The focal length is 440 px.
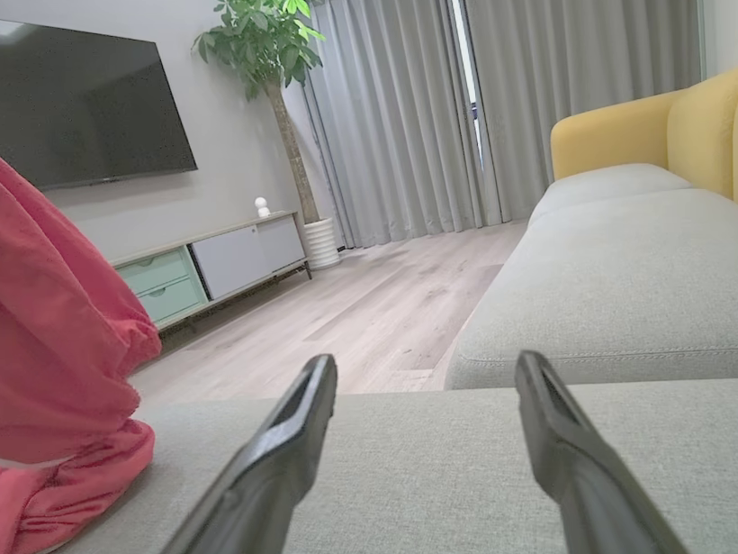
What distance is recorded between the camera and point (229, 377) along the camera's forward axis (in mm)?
1728

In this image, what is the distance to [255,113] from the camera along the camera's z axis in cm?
352.3

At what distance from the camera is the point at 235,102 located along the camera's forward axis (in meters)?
3.363

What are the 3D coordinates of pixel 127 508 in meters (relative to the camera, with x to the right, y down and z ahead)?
(-0.201, 0.192, 0.367)

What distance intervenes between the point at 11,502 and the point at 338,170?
3.902m

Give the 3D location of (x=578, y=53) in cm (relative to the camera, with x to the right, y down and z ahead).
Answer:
(142.7, -152.3, 305.7)

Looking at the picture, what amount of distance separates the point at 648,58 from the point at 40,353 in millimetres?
3599

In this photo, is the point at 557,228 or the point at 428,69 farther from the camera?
the point at 428,69

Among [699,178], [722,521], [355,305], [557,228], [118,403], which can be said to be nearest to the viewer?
[722,521]

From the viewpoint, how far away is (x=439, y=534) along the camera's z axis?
240 millimetres

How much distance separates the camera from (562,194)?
1.867 m

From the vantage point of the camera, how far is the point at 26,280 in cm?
31.7

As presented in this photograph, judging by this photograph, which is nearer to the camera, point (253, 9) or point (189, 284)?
point (189, 284)

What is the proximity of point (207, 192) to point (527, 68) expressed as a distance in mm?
2353

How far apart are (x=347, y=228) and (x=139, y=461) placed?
384.8cm

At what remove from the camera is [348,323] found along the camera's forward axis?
6.579 ft

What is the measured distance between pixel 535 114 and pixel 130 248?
2787 millimetres

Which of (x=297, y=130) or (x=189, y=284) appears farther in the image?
(x=297, y=130)

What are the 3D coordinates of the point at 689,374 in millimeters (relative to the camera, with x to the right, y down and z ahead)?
(359, 107, 449)

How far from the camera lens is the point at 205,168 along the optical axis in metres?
3.035

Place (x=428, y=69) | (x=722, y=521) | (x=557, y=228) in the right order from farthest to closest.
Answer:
1. (x=428, y=69)
2. (x=557, y=228)
3. (x=722, y=521)

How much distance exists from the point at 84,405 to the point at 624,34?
3599 millimetres

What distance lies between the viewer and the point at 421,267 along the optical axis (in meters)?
2.709
